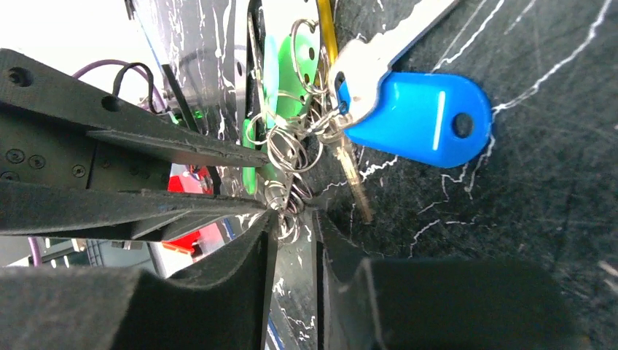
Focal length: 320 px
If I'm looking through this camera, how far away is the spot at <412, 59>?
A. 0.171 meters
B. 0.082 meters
B. 0.082 meters
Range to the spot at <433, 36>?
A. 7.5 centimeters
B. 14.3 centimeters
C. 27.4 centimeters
A. 7.5 centimeters
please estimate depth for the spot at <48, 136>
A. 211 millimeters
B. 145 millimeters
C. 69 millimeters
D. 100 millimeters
B. 145 millimeters
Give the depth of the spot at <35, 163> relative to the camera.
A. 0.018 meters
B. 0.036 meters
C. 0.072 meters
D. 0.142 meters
D. 0.142 meters
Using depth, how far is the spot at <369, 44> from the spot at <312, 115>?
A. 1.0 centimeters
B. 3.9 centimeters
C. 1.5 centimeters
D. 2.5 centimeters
B. 3.9 centimeters
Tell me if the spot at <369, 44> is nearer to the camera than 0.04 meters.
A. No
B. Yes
A. No
